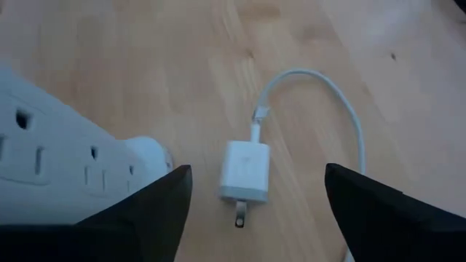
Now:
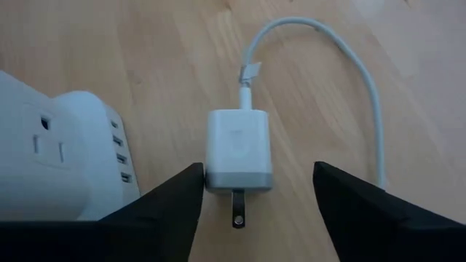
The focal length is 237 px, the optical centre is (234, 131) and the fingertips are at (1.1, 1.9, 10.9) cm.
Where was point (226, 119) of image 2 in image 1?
[238, 149]
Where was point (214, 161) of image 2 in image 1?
[226, 177]
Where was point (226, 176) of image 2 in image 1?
[233, 189]
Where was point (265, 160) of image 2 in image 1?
[264, 181]
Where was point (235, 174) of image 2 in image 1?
[240, 189]
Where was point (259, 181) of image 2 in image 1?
[258, 195]
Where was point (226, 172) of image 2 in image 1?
[233, 187]
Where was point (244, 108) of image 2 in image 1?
[253, 141]
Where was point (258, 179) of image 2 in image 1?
[257, 194]
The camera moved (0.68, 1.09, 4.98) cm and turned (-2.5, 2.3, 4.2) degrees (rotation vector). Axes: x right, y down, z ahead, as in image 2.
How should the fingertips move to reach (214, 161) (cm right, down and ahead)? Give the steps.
Match in image 1: (226, 177)
Lens distortion: small
Corrected for the turn = (226, 177) rotated by (2.5, -2.3, -4.2) degrees = (220, 167)
Parallax in x = 220 − 214 = 6 px, too small to triangulate
Depth ≈ 11.3 cm
Right of the camera = (x − centre x) × depth ÷ focal length = (214 − 234) × 11.3 ÷ 237 = -1.0 cm
Down from the camera = (y − centre y) × depth ÷ focal length = (161 − 131) × 11.3 ÷ 237 = 1.4 cm
From the fingertips = (right, down, depth) − fingertips = (-1.0, 1.4, 11.3) − (1.1, 1.9, 10.9) = (-2.1, -0.5, 0.4) cm
Between the fingers? maybe
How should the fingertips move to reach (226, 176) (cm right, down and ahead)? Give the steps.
Match in image 1: (233, 189)
Lens distortion: small
Corrected for the turn = (233, 189) rotated by (2.5, -2.3, -4.2) degrees = (227, 178)
Parallax in y = 178 − 176 = 2 px, too small to triangulate
Depth ≈ 11.0 cm
Right of the camera = (x − centre x) × depth ÷ focal length = (226 − 234) × 11.0 ÷ 237 = -0.4 cm
Down from the camera = (y − centre y) × depth ÷ focal length = (176 − 131) × 11.0 ÷ 237 = 2.1 cm
From the fingertips = (right, down, depth) − fingertips = (-0.4, 2.1, 11.0) − (1.1, 1.9, 10.9) = (-1.5, 0.2, 0.1) cm
Between the fingers? yes
